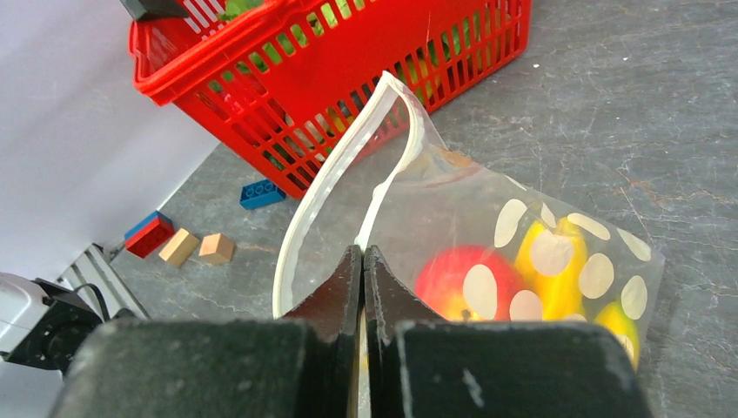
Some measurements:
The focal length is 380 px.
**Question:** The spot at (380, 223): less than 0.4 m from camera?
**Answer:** Yes.

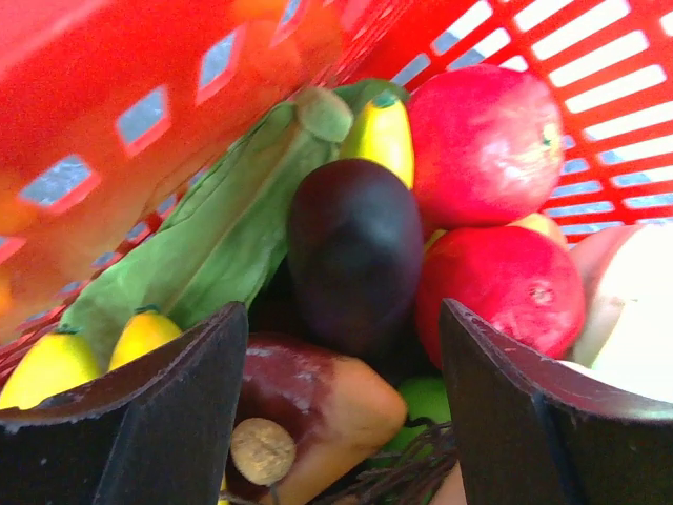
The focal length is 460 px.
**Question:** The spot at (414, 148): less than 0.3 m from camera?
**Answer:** Yes.

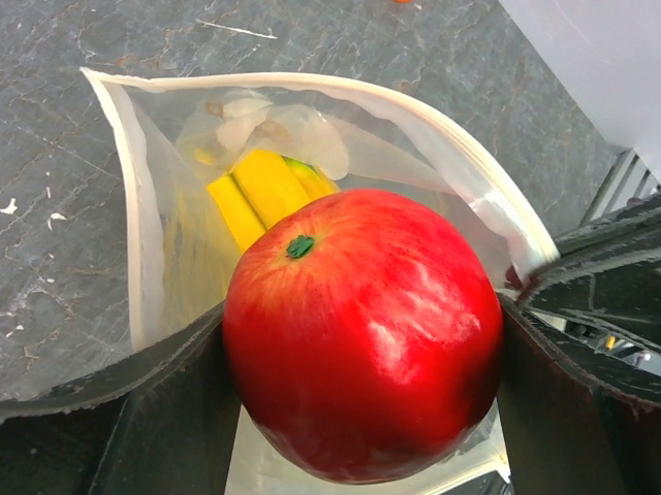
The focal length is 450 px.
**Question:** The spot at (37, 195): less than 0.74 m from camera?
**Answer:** Yes.

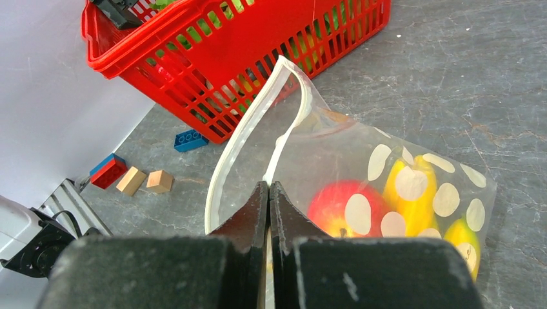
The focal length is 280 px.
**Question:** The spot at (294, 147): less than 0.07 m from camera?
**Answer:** No.

